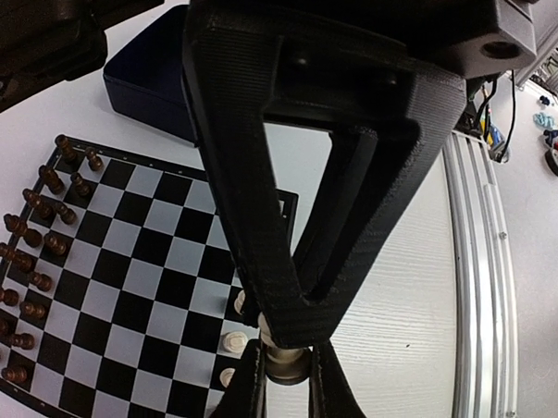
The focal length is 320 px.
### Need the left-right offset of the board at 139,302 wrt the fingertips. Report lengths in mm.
left: 129mm

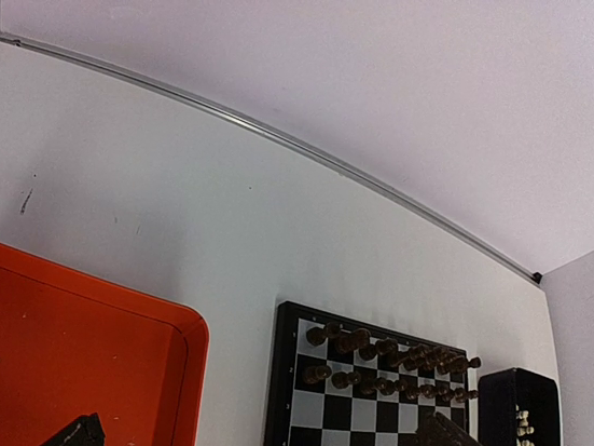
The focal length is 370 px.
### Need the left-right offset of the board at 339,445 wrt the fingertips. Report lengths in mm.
right: 69mm

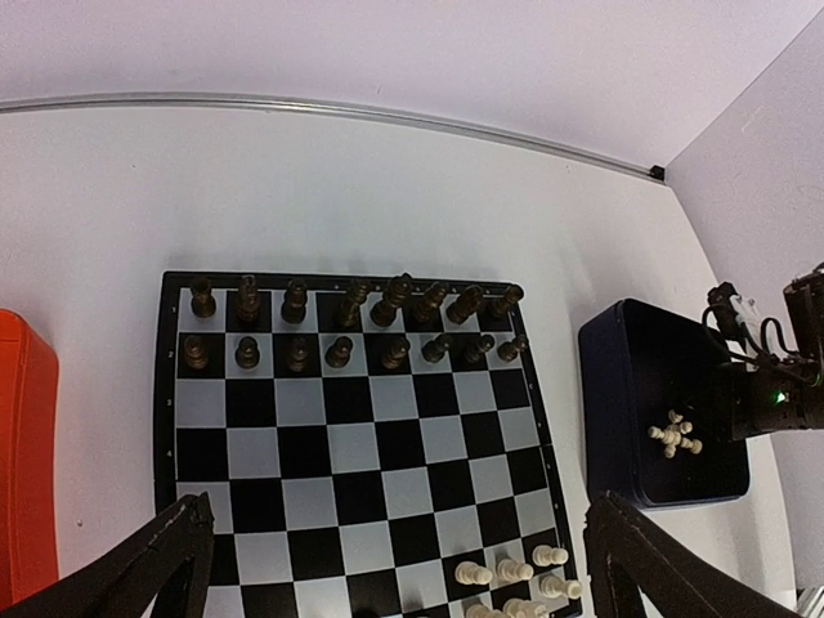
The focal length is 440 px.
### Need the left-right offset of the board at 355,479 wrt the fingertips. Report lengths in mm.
left: 27mm

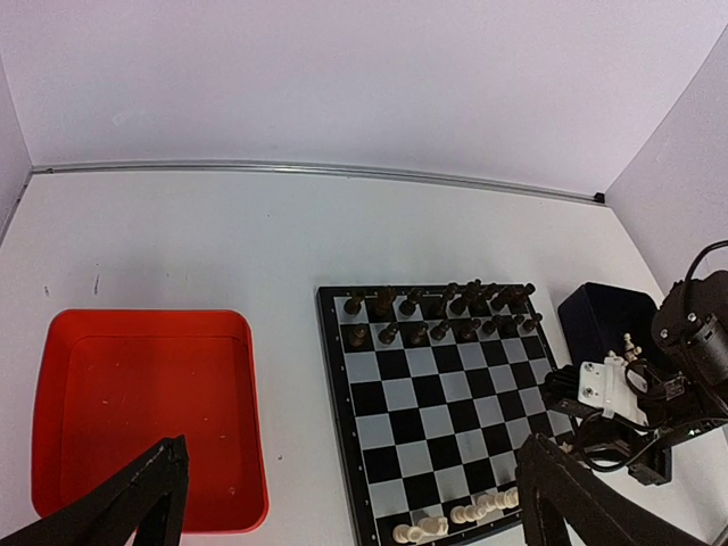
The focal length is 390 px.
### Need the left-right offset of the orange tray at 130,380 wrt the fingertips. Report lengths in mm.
left: 207mm

